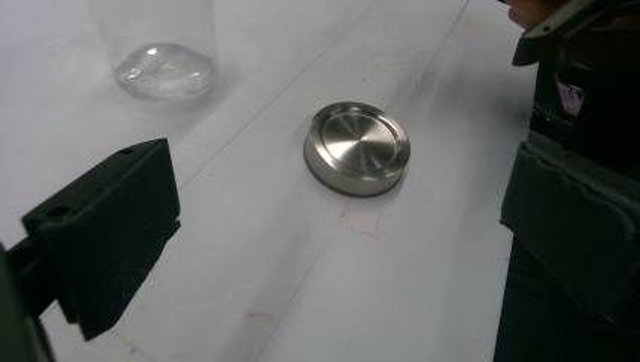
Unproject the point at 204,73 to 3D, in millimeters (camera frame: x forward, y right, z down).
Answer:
(242, -86, -80)

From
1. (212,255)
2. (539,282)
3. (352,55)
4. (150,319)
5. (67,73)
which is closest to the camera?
(150,319)

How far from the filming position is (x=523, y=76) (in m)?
0.366

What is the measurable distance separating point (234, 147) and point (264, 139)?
0.073 feet

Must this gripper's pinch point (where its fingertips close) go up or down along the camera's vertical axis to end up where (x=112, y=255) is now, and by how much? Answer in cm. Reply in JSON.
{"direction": "down", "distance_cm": 1.9}

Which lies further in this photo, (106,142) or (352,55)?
(352,55)

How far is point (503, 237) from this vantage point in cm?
22.3

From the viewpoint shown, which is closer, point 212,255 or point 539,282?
point 212,255

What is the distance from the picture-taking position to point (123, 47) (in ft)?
0.690

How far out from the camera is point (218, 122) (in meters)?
0.234

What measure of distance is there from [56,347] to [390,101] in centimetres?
27.0

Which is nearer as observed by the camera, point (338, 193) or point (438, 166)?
point (338, 193)

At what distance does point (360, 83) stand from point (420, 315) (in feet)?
0.657

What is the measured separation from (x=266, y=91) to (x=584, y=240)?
9.37 inches

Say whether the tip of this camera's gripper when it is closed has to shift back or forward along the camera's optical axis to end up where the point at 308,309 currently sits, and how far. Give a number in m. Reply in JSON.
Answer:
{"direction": "forward", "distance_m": 0.063}

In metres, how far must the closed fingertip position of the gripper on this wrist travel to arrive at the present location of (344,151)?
0.111

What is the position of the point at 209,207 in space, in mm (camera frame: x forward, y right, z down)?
(194, -66, 15)

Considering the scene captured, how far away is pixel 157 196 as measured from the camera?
0.077 meters

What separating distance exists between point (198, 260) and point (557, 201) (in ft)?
0.528

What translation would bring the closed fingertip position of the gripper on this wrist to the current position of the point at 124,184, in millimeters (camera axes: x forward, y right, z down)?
(-41, -45, 5)

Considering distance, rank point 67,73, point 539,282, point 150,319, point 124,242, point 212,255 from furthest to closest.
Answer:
point 67,73
point 539,282
point 212,255
point 150,319
point 124,242

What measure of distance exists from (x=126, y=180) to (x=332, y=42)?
0.974 feet

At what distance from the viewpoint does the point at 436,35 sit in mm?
381

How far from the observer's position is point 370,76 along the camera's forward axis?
305 millimetres

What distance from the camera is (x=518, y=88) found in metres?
0.348

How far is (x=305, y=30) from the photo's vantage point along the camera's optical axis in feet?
1.079

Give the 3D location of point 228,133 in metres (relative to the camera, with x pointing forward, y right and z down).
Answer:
(0.230, -0.064, -0.034)
